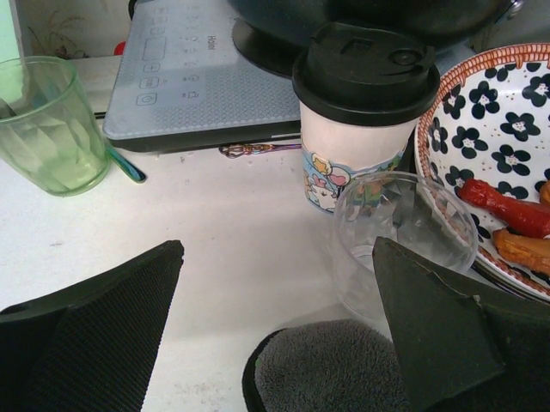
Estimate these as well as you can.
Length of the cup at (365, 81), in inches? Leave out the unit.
4.8

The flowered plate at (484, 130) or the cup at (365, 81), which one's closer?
cup

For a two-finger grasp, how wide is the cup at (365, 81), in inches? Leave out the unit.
3.2

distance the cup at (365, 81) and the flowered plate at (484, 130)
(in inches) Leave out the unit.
6.0

